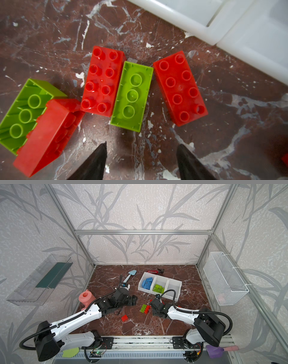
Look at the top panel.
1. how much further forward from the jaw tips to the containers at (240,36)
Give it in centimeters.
around 2.7 cm
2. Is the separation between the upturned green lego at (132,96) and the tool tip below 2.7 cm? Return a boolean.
false
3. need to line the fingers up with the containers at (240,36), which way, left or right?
right
